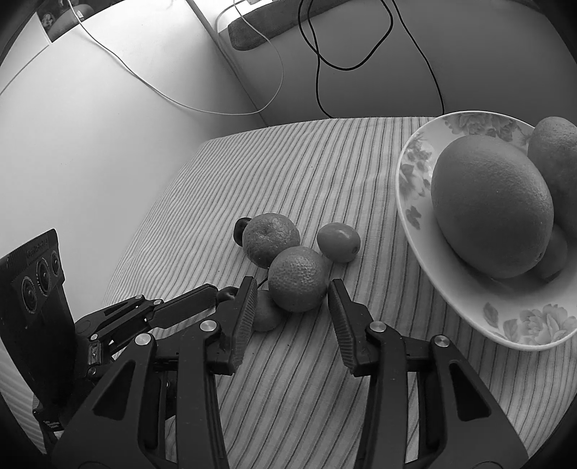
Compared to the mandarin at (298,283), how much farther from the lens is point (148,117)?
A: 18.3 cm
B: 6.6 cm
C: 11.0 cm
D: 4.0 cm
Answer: A: 18.3 cm
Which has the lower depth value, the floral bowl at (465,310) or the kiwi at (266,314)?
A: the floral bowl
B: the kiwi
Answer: A: the floral bowl
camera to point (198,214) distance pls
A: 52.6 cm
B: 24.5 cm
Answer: B: 24.5 cm
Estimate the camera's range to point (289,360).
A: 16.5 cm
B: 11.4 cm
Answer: B: 11.4 cm
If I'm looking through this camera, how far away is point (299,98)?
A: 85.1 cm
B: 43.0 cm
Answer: B: 43.0 cm
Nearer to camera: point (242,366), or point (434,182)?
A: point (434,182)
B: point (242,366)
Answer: A: point (434,182)
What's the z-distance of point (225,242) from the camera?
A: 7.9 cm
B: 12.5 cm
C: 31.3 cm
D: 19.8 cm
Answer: D: 19.8 cm
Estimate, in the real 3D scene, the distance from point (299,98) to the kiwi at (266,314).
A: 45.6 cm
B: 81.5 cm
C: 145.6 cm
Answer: A: 45.6 cm
